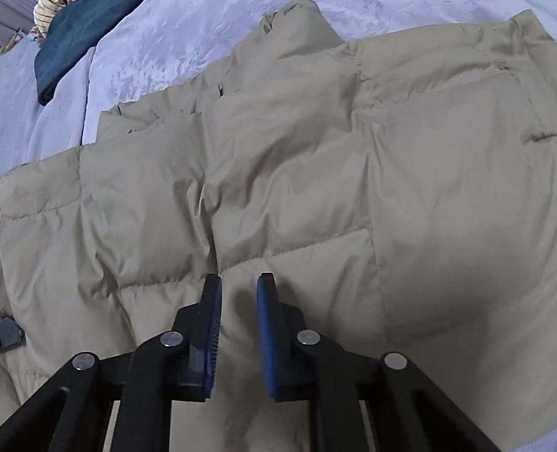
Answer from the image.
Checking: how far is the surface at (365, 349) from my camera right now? 11.8 cm
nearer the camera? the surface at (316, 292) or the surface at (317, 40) the surface at (316, 292)
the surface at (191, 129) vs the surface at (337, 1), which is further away the surface at (337, 1)
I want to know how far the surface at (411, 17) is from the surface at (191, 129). 21.7 cm
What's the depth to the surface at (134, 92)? 29.6 cm
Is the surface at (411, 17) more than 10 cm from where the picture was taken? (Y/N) Y
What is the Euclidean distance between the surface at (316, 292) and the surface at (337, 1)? 25.9 cm
